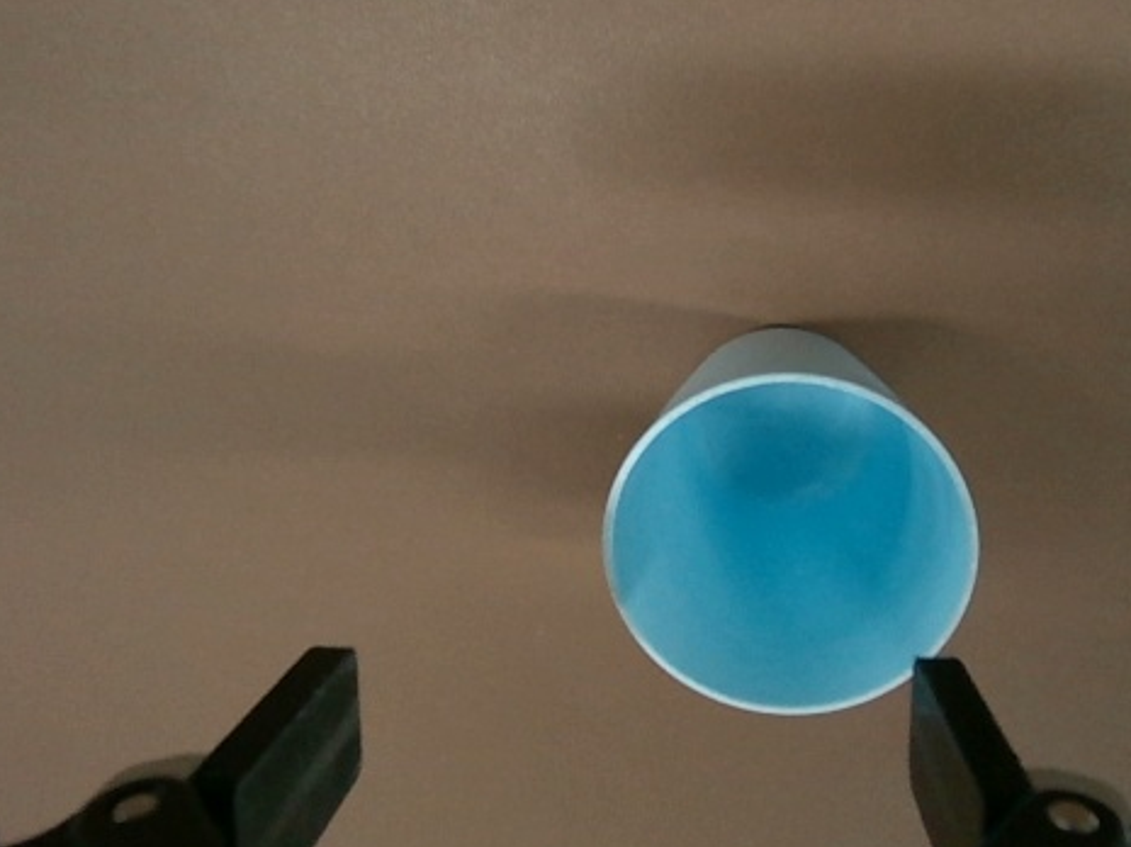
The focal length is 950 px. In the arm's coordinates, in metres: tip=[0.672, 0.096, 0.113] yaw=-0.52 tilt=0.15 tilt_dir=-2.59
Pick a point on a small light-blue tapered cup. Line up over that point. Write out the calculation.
Small light-blue tapered cup: at (791, 543)
Spot straight below the gripper: (675, 525)
Gap right in the image ≈ 0.030 m
Gap up in the image ≈ -0.015 m
Image right, in the arm's axes = (cos(yaw), sin(yaw)) = (cos(-0.52), sin(-0.52)) = (0.868, -0.497)
Image up, in the arm's axes = (-sin(yaw), cos(yaw)) = (0.497, 0.868)
Move = gap right × image right + gap up × image up = 0.030 × (0.868, -0.497) + (-0.015) × (0.497, 0.868) = (0.019, -0.028) m
Target = tip + move = (0.672, 0.096) + (0.019, -0.028) = (0.691, 0.068) m
Distance to move = √(0.019² + (-0.028)²) = 0.034 m
Lined up before moving (within 0.02 m)? 0.034 ≥ 0.02, so no
